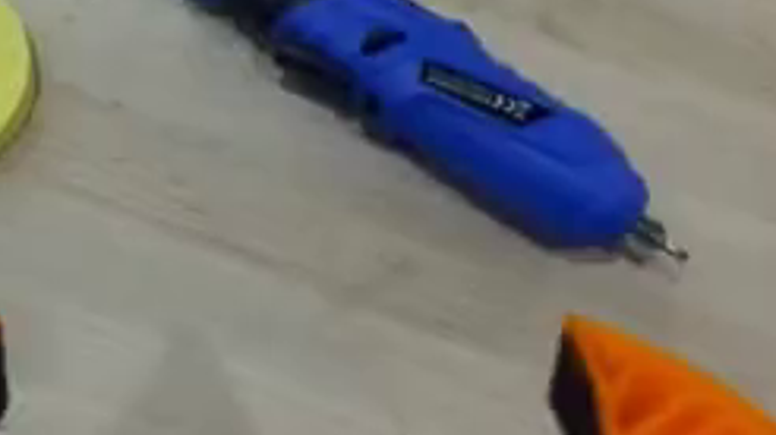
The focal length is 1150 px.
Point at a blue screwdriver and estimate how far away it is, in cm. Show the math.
Position in the image: (383, 58)
Edge pixels: (403, 149), (475, 34)
Size in pixels = √((475 − 403)² + (149 − 34)²) = 136 px
True size ≈ 5.1 cm
Distance from the camera = focal length × true size ÷ size in pixels = 1150 × 5.1 ÷ 136 = 43.1 cm
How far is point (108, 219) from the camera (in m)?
0.451
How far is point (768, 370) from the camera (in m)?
0.435
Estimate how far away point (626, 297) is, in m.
0.443
